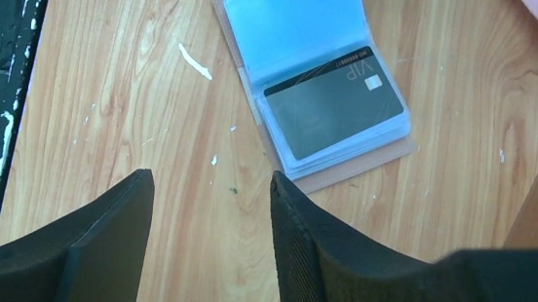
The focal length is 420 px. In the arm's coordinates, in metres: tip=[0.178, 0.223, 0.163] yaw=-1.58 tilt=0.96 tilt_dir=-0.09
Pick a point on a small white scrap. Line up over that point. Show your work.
Small white scrap: pixel (201, 69)
Spot straight below the gripper: (190, 173)
Error right in the picture ≈ 0.006 m
Error up in the picture ≈ 0.074 m
Picture right, in the arm's axes = (cos(yaw), sin(yaw)) = (cos(-1.58), sin(-1.58)) = (-0.009, -1.000)
Picture up, in the arm's axes = (-sin(yaw), cos(yaw)) = (1.000, -0.009)
Move = error right × picture right + error up × picture up = 0.006 × (-0.009, -1.000) + 0.074 × (1.000, -0.009) = (0.074, -0.007) m
Goal = tip + move = (0.178, 0.223) + (0.074, -0.007) = (0.252, 0.216) m
Distance to move = √(0.074² + (-0.007)²) = 0.074 m
Lined up before moving (within 0.02 m)? 0.074 ≥ 0.02, so no
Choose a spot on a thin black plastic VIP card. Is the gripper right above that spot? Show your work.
Thin black plastic VIP card: pixel (329, 103)
Spot straight below the gripper: (190, 173)
Error right in the picture ≈ 0.094 m
Error up in the picture ≈ 0.049 m
Picture right, in the arm's axes = (cos(yaw), sin(yaw)) = (cos(-1.58), sin(-1.58)) = (-0.009, -1.000)
Picture up, in the arm's axes = (-sin(yaw), cos(yaw)) = (1.000, -0.009)
Move = error right × picture right + error up × picture up = 0.094 × (-0.009, -1.000) + 0.049 × (1.000, -0.009) = (0.048, -0.094) m
Goal = tip + move = (0.178, 0.223) + (0.048, -0.094) = (0.226, 0.129) m
Distance to move = √(0.048² + (-0.094)²) = 0.106 m
Lined up (within 0.02 m)? 0.106 ≥ 0.02, so no
